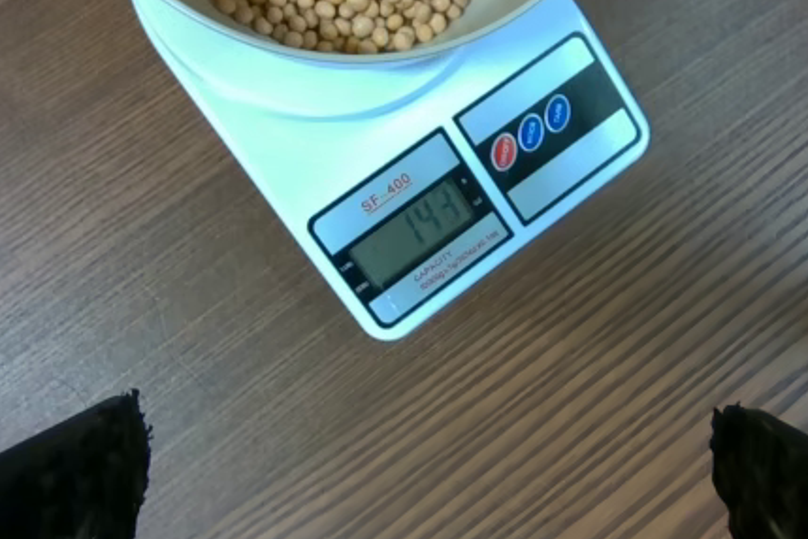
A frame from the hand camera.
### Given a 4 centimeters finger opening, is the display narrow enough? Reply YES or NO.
YES.

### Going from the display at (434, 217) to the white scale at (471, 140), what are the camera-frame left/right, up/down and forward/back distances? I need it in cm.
1.6 centimeters right; 3.2 centimeters up; 0.1 centimeters forward.

